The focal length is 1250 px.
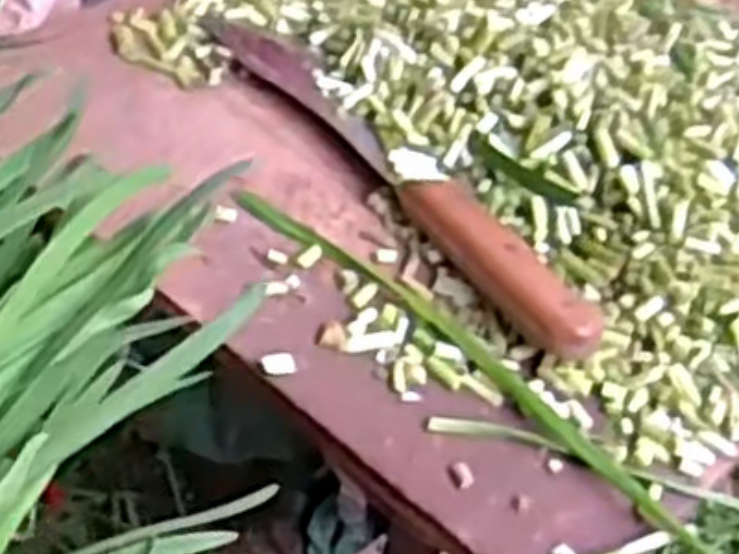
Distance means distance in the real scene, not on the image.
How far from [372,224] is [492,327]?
8.2 centimetres

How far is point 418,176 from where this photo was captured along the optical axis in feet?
1.960

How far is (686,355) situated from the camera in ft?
1.824

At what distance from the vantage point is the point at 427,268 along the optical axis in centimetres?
58.4

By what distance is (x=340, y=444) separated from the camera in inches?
20.39

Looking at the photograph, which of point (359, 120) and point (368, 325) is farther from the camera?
point (359, 120)

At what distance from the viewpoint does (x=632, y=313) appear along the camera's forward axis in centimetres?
56.8

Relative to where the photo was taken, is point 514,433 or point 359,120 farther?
point 359,120

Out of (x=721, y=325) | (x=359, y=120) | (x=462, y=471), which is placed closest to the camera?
(x=462, y=471)

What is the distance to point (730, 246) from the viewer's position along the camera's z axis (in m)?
0.577

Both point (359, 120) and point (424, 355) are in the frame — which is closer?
point (424, 355)

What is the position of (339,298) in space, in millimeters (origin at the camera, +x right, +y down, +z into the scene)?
(-14, 10, 563)

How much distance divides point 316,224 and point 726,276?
7.43 inches

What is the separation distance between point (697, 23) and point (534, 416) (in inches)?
11.13

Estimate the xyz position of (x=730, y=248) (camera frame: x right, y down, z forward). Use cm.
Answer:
(16.3, -1.3, 57.7)

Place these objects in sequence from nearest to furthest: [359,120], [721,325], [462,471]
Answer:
[462,471]
[721,325]
[359,120]

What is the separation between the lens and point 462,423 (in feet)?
1.735

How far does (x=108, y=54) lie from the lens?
663mm

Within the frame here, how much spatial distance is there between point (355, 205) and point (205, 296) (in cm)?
9.5

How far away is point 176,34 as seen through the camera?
0.679 m

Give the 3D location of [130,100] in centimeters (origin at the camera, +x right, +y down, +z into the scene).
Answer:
(-12.4, -9.2, 64.5)

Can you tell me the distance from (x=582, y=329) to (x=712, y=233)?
0.288ft

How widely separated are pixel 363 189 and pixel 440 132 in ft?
0.157
